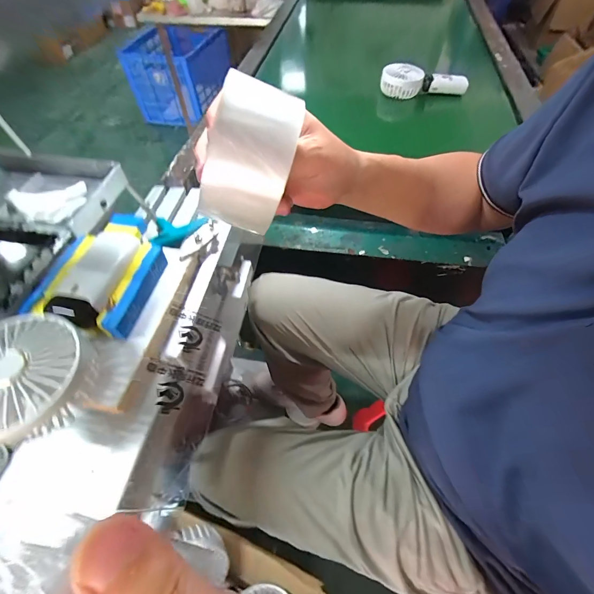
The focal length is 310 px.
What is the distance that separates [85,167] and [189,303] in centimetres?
22.8

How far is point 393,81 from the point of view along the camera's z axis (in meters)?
0.664

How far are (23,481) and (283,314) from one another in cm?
34.4

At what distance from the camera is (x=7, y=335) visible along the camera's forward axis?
0.232m

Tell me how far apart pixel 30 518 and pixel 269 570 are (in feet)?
0.984

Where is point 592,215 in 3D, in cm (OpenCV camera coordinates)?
(18.4, -5.1, 19.3)

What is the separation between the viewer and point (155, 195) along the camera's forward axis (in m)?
0.417

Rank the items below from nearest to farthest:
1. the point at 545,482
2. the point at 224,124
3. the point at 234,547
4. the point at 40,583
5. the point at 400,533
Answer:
the point at 40,583, the point at 224,124, the point at 545,482, the point at 400,533, the point at 234,547

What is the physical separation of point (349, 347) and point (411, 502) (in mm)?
219

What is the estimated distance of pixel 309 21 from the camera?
1.431 metres

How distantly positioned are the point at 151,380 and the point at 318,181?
0.775ft

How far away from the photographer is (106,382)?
253 millimetres

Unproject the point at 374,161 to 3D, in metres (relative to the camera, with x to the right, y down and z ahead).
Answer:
(0.077, -0.134, 0.306)

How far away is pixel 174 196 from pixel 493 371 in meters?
0.426

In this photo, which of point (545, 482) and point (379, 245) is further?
point (379, 245)

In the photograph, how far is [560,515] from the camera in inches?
7.59

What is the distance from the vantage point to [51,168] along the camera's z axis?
39.2cm

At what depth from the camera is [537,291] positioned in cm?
21.9

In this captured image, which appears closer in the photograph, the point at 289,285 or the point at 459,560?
the point at 459,560

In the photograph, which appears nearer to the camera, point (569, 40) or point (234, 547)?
point (234, 547)

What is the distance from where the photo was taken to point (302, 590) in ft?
1.280

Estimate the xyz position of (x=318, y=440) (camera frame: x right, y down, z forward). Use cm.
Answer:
(3.3, 21.6, 46.6)

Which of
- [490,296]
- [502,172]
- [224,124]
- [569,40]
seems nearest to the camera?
[224,124]
